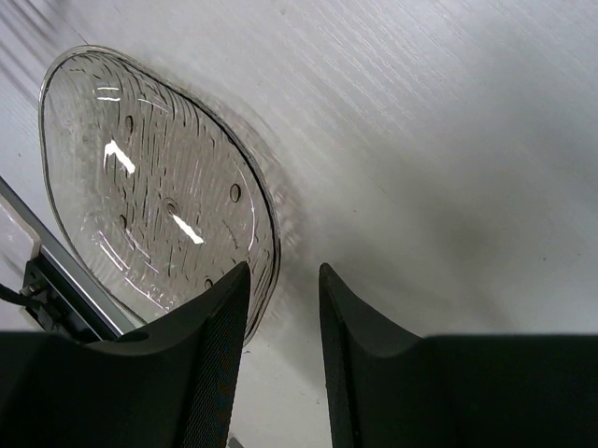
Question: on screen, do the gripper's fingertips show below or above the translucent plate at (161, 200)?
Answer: Below

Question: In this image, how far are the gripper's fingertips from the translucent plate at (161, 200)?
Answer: Approx. 82 mm

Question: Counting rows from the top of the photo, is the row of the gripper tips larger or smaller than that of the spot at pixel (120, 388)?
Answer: Smaller

